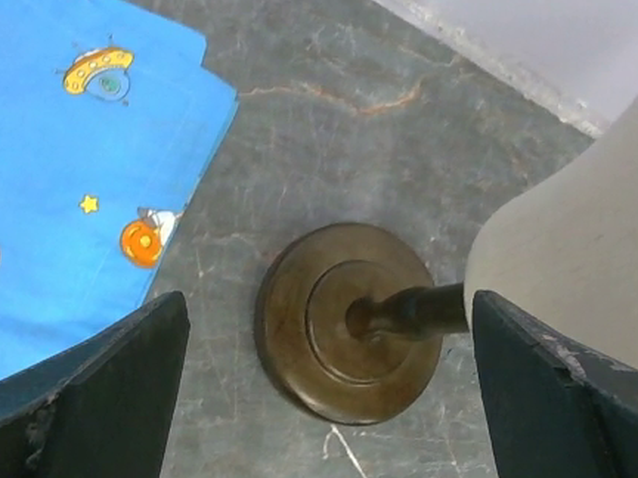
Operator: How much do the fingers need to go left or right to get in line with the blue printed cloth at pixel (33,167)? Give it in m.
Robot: left 0.189 m
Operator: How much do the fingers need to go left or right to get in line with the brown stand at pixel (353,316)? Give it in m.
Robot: right 0.017 m
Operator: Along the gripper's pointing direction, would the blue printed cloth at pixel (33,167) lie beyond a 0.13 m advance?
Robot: yes
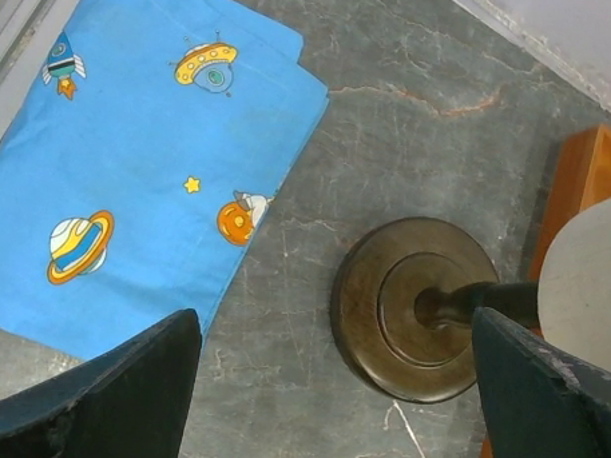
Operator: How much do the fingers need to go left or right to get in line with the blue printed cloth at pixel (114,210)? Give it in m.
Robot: left 0.154 m
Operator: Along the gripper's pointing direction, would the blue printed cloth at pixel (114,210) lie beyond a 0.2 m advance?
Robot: no
